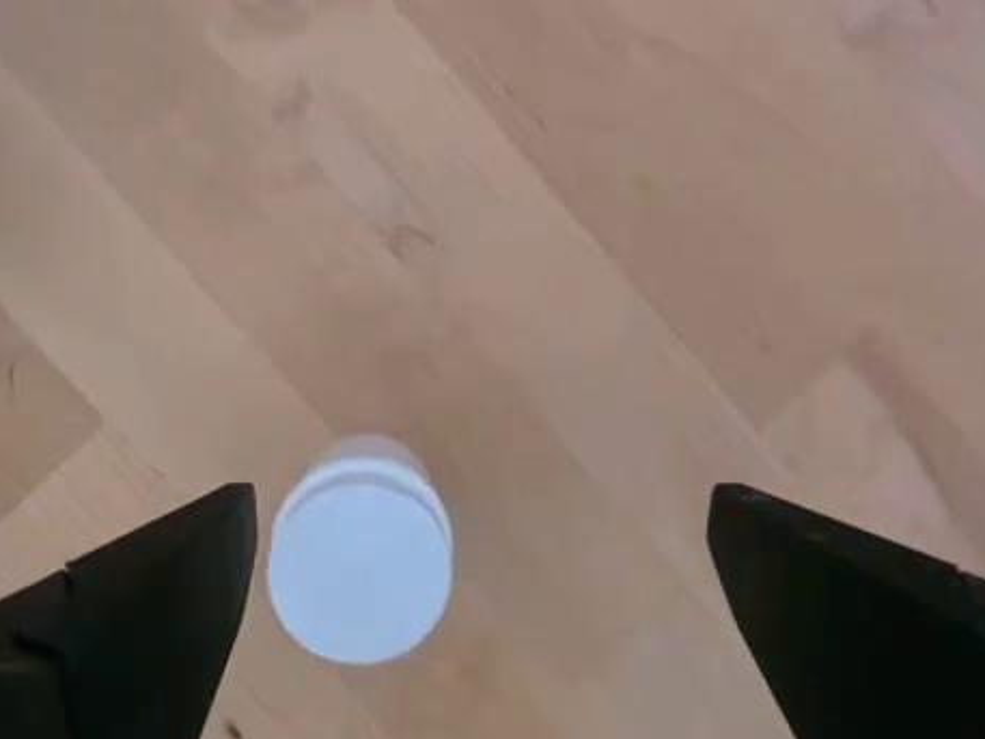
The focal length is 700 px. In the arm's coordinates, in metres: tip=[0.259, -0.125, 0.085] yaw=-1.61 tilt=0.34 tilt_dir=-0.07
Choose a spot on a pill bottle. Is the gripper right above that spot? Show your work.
Pill bottle: at (361, 569)
Spot straight below the gripper: (446, 446)
Gap right in the image ≈ -0.020 m
Gap up in the image ≈ -0.018 m
Image right, in the arm's axes = (cos(yaw), sin(yaw)) = (cos(-1.61), sin(-1.61)) = (-0.039, -0.999)
Image up, in the arm's axes = (-sin(yaw), cos(yaw)) = (0.999, -0.039)
Move = gap right × image right + gap up × image up = -0.020 × (-0.039, -0.999) + (-0.018) × (0.999, -0.039) = (-0.017, 0.021) m
New position = tip + move = (0.259, -0.125) + (-0.017, 0.021) = (0.242, -0.104) m
Length of the move = √((-0.017)² + 0.021²) = 0.027 m
Lined up (within 0.02 m)? 0.027 ≥ 0.02, so no
